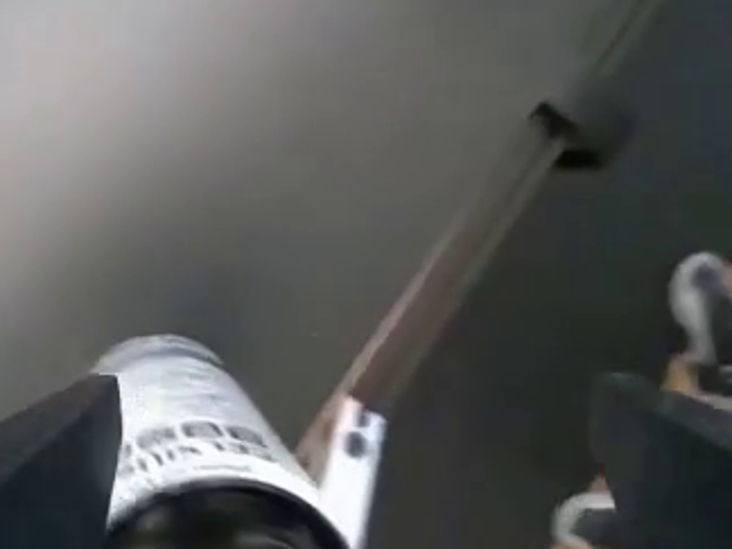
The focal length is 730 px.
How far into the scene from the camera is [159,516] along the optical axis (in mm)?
124

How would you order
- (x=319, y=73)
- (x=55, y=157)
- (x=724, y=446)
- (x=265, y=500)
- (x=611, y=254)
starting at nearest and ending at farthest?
(x=724, y=446) < (x=265, y=500) < (x=55, y=157) < (x=319, y=73) < (x=611, y=254)

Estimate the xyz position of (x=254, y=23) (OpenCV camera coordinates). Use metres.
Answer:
(-0.042, -0.094, 0.272)

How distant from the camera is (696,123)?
3.949 ft

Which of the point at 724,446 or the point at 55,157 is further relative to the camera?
the point at 55,157

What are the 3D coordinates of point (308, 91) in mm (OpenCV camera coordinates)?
(-23, -70, 281)

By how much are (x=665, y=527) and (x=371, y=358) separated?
0.682 ft

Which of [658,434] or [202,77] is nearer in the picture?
[658,434]

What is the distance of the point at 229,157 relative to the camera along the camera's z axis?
27.4 centimetres

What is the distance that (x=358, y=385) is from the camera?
11.65 inches

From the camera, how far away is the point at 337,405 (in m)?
0.293

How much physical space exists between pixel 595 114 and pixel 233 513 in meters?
0.248

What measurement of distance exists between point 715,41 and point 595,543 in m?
0.869

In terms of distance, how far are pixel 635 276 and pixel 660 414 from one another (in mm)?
1250

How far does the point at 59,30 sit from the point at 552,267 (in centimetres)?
106.3

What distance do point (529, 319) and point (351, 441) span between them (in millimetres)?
990

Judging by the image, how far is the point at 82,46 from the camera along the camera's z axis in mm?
255

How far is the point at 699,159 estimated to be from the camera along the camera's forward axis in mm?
1221

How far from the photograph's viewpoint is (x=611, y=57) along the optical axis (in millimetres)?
317

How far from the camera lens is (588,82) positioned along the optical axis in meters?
0.315

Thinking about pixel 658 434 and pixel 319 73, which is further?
pixel 319 73

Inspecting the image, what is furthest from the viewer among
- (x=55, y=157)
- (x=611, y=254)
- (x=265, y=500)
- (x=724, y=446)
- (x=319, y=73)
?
(x=611, y=254)

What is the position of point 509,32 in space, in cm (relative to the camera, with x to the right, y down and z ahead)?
(5.7, -9.7, 30.3)
